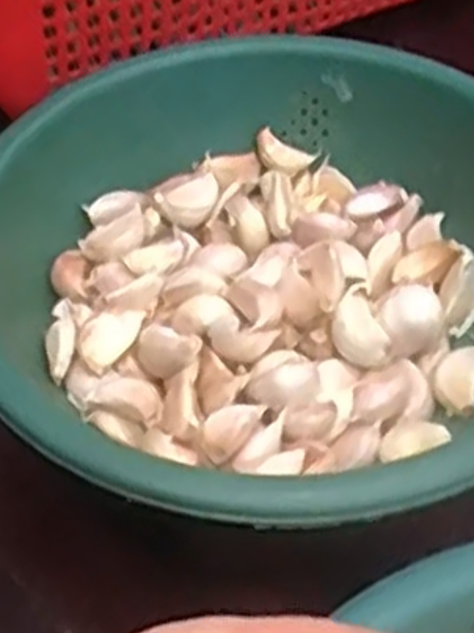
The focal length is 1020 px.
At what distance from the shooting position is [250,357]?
0.381 meters

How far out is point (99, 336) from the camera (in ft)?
1.240

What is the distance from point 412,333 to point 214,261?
8.4 cm

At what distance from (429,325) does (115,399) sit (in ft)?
0.392

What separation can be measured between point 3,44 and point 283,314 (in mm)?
185

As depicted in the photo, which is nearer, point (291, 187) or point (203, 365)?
point (203, 365)

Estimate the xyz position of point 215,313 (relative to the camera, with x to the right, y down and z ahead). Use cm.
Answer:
(-0.8, -0.1, 38.9)

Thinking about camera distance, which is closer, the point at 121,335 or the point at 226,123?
the point at 121,335

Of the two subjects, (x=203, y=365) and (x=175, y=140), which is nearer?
(x=203, y=365)

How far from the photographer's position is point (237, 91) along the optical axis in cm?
43.5

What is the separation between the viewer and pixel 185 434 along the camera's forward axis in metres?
0.358

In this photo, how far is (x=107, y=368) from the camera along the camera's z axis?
0.376m

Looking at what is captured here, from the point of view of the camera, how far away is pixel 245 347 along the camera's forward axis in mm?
380

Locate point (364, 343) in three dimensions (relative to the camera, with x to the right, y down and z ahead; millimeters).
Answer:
(47, 9, 378)

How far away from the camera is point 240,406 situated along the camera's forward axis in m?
0.367

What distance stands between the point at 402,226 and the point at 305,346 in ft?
0.252

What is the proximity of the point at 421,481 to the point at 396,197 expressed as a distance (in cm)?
16.0

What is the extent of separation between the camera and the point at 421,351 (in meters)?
0.393

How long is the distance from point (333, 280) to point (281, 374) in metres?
0.045

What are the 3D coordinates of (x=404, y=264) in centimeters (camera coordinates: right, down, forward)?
(6.6, -2.1, 40.5)

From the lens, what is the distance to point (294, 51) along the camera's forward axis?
42.4cm
